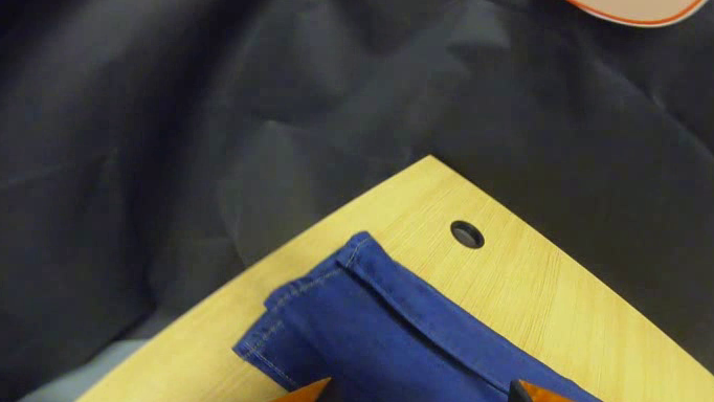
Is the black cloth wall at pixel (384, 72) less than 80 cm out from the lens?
Yes.
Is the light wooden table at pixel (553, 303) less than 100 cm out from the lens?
Yes.
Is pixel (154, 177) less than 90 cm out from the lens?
Yes.
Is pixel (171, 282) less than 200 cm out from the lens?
Yes.
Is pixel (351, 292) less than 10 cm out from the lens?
No.
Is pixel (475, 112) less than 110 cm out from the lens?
Yes.
